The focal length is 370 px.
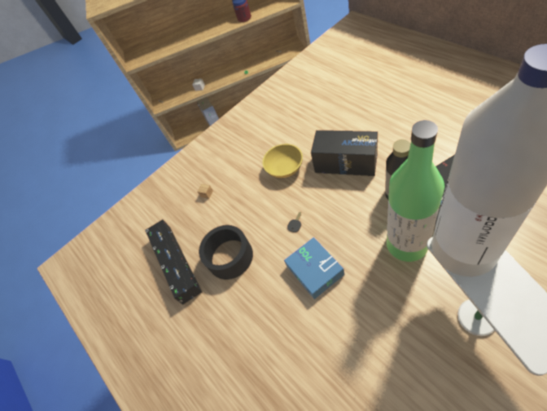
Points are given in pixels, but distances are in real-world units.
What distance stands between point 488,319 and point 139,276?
63.7 centimetres

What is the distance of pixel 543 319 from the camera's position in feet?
1.472

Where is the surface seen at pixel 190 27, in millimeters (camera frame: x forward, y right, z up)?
(1815, -399, 860)

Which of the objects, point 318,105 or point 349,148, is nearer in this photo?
point 349,148

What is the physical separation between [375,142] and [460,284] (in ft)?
1.135

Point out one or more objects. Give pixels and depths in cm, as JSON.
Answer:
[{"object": "block", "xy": [205, 191], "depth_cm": 84.0}, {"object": "box", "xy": [172, 262], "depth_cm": 73.7}, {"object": "key", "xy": [295, 223], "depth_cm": 76.3}, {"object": "bottle", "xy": [503, 164], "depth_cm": 31.2}]

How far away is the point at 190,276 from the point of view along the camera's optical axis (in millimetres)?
712

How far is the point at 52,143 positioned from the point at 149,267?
2113mm

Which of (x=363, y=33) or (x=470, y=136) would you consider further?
(x=363, y=33)

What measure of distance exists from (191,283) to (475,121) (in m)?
0.549

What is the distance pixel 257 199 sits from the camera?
2.701 ft

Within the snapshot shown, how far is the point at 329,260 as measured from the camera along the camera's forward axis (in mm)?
674

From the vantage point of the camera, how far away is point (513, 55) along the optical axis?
862 mm

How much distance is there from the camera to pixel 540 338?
438mm

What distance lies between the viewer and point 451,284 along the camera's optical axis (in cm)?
63.1

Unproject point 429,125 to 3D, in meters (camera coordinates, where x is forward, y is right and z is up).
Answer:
(0.446, 0.189, 0.097)

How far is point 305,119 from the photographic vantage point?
0.924 meters

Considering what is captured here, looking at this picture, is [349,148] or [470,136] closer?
[470,136]
